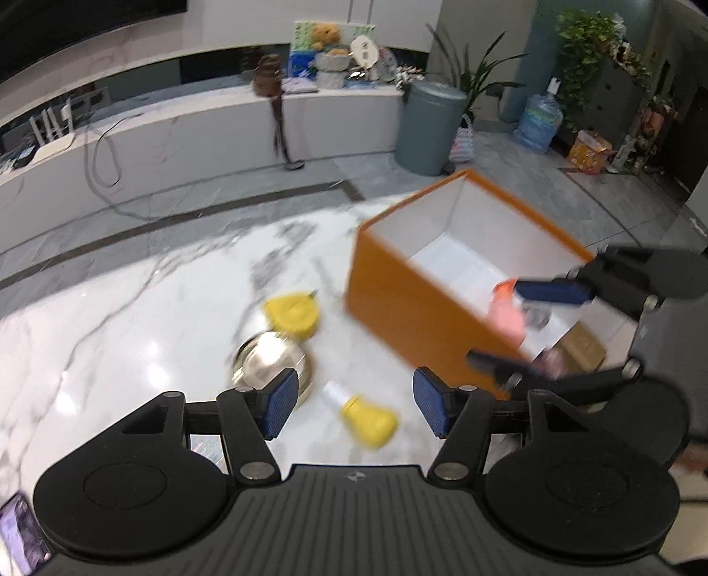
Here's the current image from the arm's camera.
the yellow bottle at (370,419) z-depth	25.7cm
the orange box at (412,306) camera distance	27.4cm
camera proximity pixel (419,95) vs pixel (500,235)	Pixel (500,235)
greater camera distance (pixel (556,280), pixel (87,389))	Pixel (87,389)
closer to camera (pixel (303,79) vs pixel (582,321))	Pixel (582,321)
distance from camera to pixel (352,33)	112.4cm
